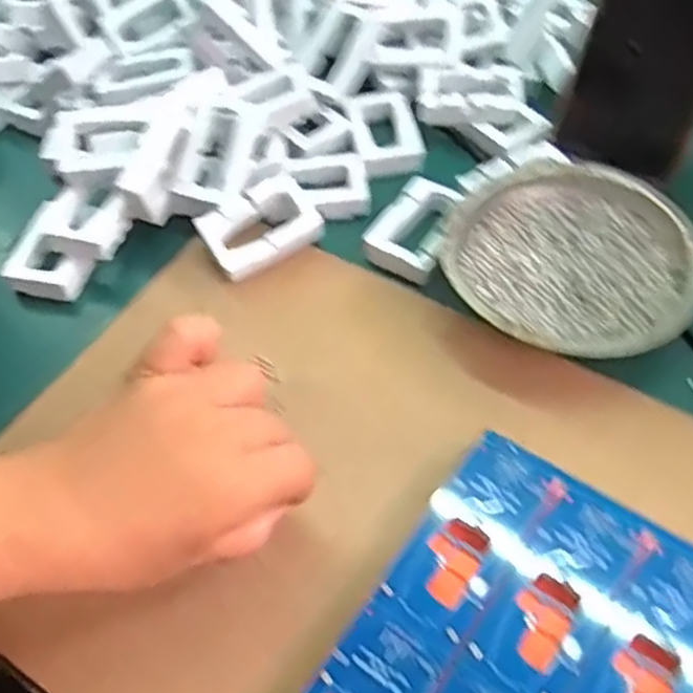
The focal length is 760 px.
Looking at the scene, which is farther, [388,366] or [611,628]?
[388,366]

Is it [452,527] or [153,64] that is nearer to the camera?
[452,527]

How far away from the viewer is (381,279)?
0.444m

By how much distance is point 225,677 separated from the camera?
31.7 cm

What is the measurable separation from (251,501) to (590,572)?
0.143m

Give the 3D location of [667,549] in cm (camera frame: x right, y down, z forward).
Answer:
(13.2, 8.4, 32.2)

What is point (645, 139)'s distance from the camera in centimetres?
45.3

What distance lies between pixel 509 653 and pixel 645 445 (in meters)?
0.133

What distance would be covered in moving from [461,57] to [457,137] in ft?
0.187

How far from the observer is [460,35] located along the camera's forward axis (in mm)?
502

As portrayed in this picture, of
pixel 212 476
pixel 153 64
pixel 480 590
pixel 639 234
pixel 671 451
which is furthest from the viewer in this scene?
pixel 153 64

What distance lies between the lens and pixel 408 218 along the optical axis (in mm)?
450

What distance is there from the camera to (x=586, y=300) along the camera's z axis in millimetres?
401

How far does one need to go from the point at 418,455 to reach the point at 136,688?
0.161 meters

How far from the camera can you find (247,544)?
1.027 feet

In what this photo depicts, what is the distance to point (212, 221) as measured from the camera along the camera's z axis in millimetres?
439

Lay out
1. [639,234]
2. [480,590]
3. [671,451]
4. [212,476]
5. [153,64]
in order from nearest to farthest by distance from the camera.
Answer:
[212,476], [480,590], [671,451], [639,234], [153,64]

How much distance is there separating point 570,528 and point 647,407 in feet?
0.308

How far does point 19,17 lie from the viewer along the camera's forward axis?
0.538m

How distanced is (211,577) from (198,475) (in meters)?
0.076

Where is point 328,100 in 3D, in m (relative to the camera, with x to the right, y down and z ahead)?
(-0.012, -0.162, 0.501)

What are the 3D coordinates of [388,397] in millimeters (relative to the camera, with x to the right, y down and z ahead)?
(21, 26, 393)

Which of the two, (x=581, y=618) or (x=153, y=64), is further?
(x=153, y=64)
